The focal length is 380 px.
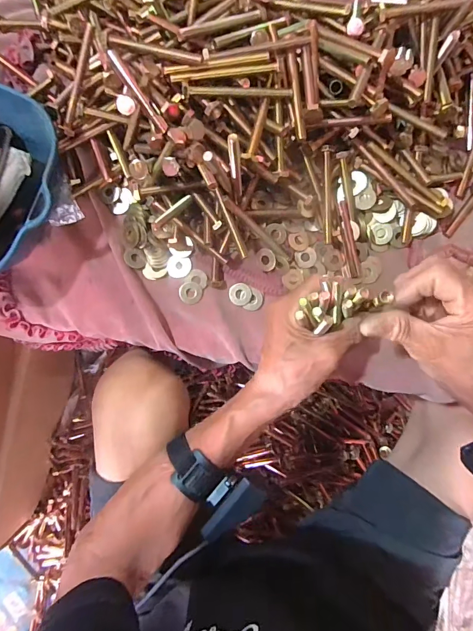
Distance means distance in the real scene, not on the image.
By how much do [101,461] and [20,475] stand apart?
0.44m

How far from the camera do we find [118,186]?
0.41 meters

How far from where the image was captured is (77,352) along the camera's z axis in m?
0.85

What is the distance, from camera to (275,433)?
698mm

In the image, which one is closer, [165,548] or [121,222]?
[165,548]

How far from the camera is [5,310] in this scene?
1.320 ft

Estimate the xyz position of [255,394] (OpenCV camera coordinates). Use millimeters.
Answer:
(18, 71, 349)

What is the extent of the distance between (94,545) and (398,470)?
415mm

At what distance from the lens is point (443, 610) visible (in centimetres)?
82.4

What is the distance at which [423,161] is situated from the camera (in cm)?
42.6

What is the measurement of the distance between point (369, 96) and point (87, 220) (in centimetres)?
31.5

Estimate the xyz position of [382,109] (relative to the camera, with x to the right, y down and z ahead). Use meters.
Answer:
(0.139, -0.196, 0.347)

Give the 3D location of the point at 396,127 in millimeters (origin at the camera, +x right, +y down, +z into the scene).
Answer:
(183, -214, 416)

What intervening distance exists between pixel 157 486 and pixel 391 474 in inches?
14.50

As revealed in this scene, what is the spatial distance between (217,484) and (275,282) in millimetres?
209

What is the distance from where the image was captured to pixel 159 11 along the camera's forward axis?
1.088ft

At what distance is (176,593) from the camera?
1.269 feet

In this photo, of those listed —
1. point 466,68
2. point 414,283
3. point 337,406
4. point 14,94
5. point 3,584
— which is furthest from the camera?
point 3,584

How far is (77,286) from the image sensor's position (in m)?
0.40

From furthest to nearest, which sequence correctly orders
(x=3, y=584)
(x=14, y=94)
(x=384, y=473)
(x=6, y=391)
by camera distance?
1. (x=3, y=584)
2. (x=6, y=391)
3. (x=384, y=473)
4. (x=14, y=94)

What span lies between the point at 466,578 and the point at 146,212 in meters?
0.99

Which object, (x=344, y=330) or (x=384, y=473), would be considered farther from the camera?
(x=384, y=473)

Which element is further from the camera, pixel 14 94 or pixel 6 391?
pixel 6 391
